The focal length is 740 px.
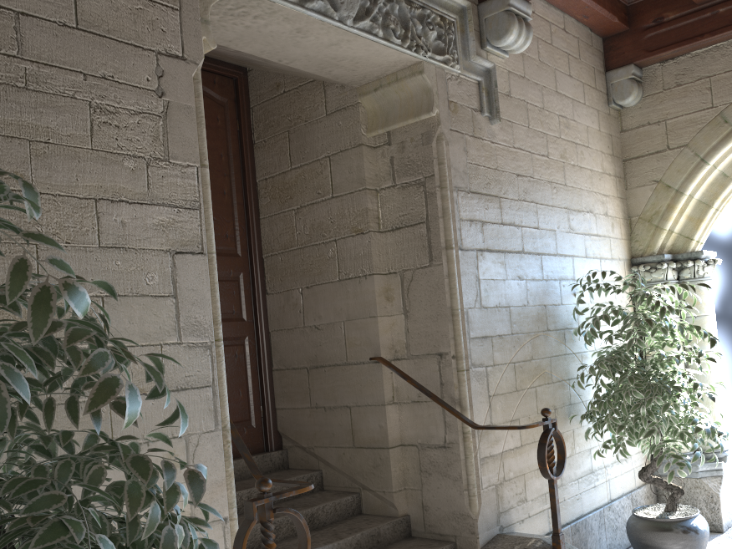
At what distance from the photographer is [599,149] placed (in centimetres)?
463

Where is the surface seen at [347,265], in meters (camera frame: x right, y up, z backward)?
(-0.09, 0.04, -3.59)

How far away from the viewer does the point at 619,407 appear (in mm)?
3704

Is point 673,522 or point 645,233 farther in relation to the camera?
point 645,233

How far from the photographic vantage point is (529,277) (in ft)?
12.4

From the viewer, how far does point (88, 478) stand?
1.11 metres

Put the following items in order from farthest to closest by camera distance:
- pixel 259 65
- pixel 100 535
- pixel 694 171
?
1. pixel 694 171
2. pixel 259 65
3. pixel 100 535

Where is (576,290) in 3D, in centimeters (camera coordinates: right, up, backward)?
(118, -9, -416)

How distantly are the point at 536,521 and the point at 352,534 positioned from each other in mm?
990

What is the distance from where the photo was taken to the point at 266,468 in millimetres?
3772

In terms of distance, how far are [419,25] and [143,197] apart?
1.64 metres

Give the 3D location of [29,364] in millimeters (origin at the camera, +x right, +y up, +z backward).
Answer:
(-450, -121, -989)

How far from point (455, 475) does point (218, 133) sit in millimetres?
2124

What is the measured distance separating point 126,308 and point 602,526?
10.1 feet

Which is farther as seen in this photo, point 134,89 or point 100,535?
point 134,89

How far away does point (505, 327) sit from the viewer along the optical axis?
354 centimetres

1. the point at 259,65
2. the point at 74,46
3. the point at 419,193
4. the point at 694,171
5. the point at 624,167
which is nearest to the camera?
the point at 74,46

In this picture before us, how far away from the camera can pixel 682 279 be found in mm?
4725

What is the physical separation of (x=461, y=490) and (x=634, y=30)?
3150mm

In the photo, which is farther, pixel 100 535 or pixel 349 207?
pixel 349 207

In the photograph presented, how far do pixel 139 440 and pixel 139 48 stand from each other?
113 centimetres

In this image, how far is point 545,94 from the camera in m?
4.16

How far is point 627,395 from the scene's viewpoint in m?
3.52
